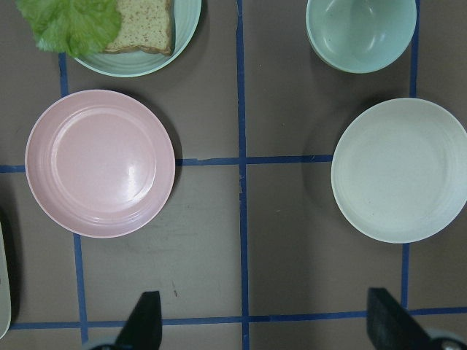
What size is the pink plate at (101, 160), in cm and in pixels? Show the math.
Actual span ≈ 19.9 cm
Opposite edges: (25, 163), (174, 163)
Span in pixels = 174 - 25 = 149 px
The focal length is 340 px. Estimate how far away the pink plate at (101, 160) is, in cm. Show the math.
Distance from the camera = focal length * actual span / span in pixels = 340 * 19.9 / 149 = 45.4 cm
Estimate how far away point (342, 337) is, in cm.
51.8
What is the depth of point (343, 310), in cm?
51.3
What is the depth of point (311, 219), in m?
0.496
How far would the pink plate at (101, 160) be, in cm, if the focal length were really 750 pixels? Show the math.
Distance from the camera = focal length * actual span / span in pixels = 750 * 19.9 / 149 = 100.2 cm
